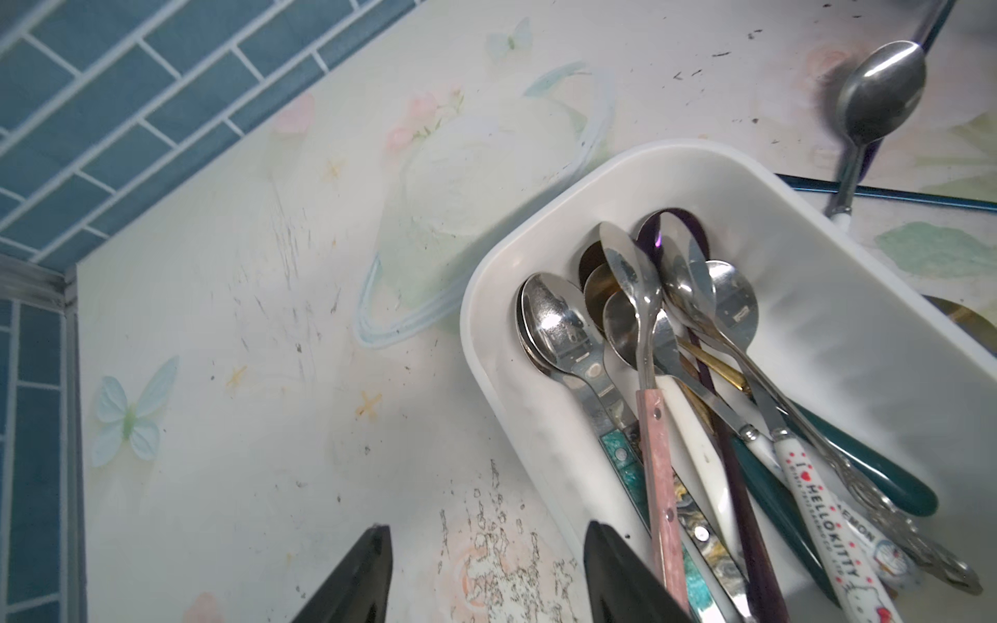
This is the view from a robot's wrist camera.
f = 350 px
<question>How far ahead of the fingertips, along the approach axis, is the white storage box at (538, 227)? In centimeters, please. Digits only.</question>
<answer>13.3</answer>
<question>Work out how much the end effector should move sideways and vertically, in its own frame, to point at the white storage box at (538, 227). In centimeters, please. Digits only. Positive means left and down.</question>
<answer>[-2.8, -4.9]</answer>
